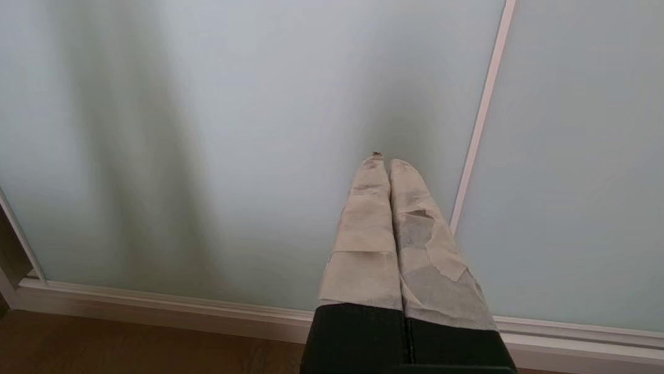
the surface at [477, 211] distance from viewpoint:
65.7 centimetres
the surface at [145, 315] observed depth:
89.3 centimetres
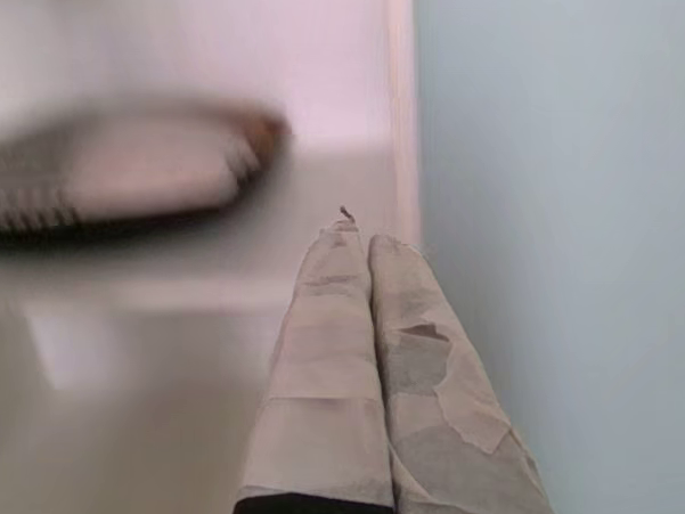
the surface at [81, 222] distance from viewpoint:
77.5 centimetres
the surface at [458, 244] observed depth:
64.5 centimetres
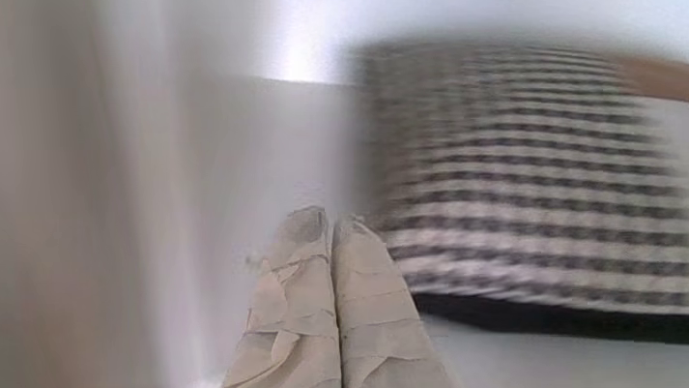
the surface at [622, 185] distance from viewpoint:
50.9 centimetres
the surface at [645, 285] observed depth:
46.5 centimetres
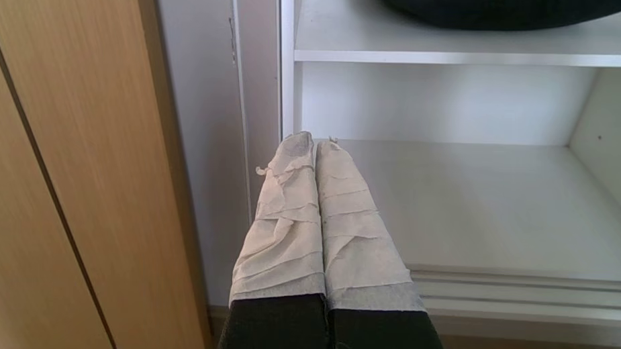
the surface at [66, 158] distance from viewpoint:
48.1 centimetres
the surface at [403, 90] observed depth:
115.0 centimetres
